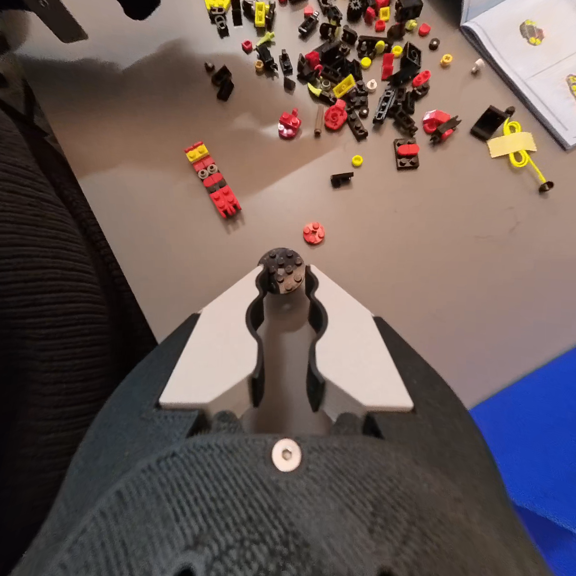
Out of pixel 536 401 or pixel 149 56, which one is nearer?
pixel 536 401

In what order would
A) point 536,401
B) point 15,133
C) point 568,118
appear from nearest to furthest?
point 536,401, point 15,133, point 568,118

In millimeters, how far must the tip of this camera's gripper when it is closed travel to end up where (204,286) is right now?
70

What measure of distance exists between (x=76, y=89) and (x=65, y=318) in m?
0.209

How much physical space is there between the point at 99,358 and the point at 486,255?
27.2cm

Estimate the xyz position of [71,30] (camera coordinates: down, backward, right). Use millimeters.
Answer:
(-178, -167, -150)

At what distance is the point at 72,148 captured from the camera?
0.661 feet

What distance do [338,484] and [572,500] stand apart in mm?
97

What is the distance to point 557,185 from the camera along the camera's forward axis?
18.2 cm

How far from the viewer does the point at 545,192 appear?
18.1 cm

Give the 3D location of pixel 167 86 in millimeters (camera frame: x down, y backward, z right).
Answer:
(-173, -207, -103)

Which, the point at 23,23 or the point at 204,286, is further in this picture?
the point at 23,23

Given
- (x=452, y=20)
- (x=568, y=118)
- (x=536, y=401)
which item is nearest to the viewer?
(x=536, y=401)

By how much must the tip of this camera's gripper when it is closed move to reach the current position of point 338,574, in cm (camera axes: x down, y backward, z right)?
(5.8, 11.6, 0.8)

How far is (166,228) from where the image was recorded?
0.189 m

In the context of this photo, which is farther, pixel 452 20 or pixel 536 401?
pixel 452 20

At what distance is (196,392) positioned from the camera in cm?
6.6

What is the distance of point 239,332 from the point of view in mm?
85

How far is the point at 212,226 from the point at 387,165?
5.72 inches

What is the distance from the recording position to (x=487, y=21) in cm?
19.8

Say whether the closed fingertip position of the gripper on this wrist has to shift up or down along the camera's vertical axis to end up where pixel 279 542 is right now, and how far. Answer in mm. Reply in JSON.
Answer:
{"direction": "down", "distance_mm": 56}

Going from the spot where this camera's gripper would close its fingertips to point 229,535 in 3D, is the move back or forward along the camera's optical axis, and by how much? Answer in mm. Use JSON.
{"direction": "back", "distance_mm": 113}

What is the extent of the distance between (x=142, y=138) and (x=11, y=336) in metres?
0.169

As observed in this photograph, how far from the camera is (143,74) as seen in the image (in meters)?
0.210

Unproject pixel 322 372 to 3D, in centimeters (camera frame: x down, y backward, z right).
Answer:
(2.5, -7.2, 1.0)

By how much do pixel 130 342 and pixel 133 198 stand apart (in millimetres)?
113

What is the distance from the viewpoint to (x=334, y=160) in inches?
7.56
